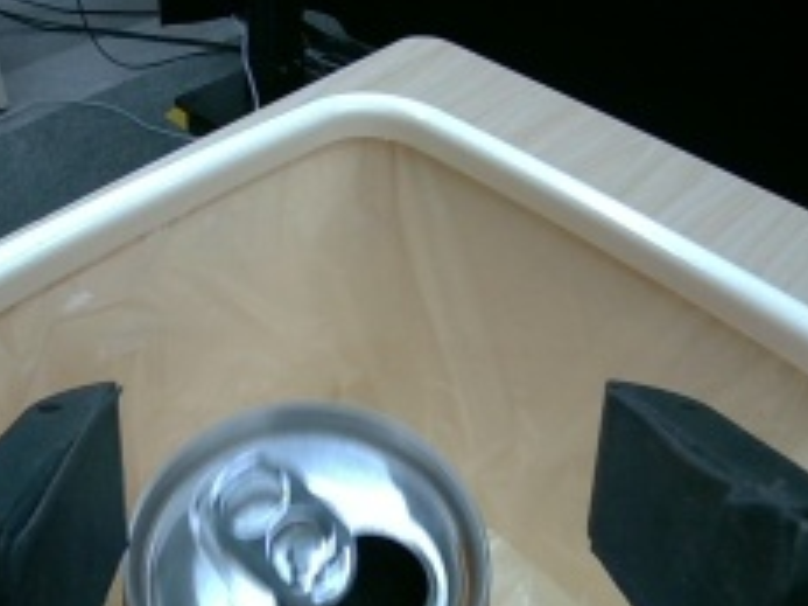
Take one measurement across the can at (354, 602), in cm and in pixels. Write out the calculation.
Real span ≈ 5.1 cm
Edges: (127, 602), (487, 602)
Apparent span = 487 - 127 = 360 px
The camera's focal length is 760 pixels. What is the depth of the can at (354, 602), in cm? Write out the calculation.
Depth = focal length * real span / apparent span = 760 * 5.1 / 360 = 10.8 cm
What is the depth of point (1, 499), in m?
0.071
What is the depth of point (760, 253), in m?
0.395
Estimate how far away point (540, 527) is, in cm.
25.6
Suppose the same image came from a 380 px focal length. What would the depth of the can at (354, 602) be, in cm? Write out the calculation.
Depth = focal length * real span / apparent span = 380 * 5.1 / 360 = 5.4 cm
